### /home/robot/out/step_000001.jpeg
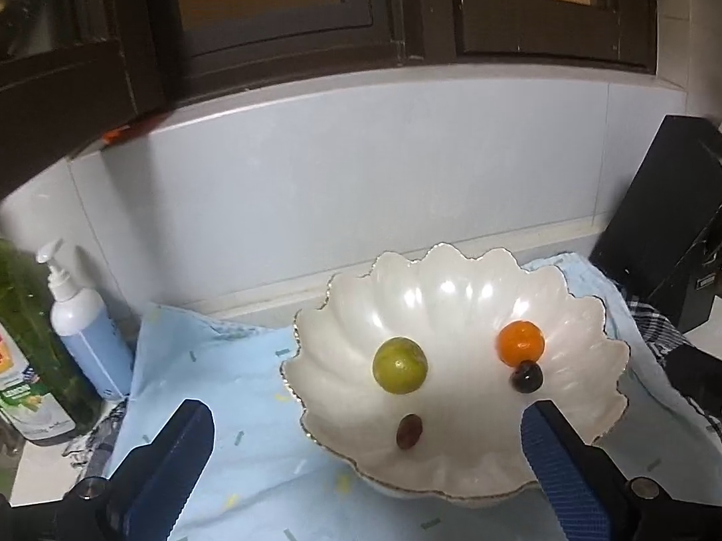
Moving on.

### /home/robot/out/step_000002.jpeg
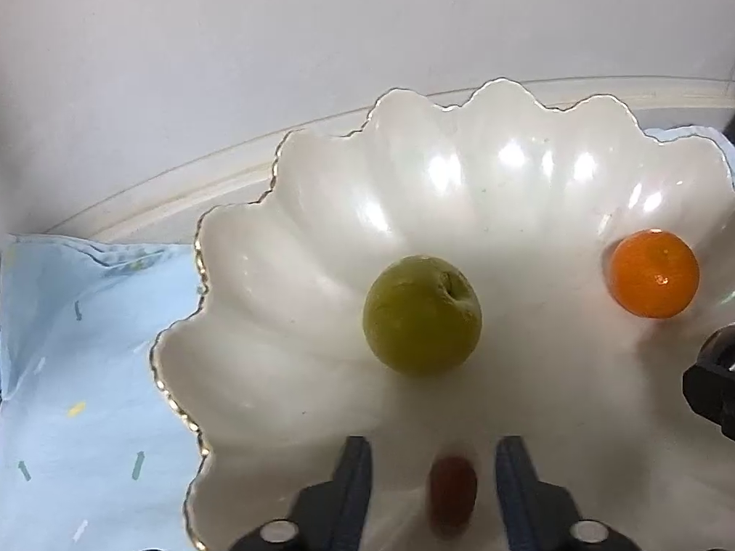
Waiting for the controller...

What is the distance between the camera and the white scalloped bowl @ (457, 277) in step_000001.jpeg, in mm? The distance from the camera to the white scalloped bowl @ (457, 277) in step_000001.jpeg is 424 mm.
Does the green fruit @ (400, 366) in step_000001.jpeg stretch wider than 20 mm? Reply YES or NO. YES.
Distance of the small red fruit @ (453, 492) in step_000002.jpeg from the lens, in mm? The camera is separated from the small red fruit @ (453, 492) in step_000002.jpeg by 151 mm.
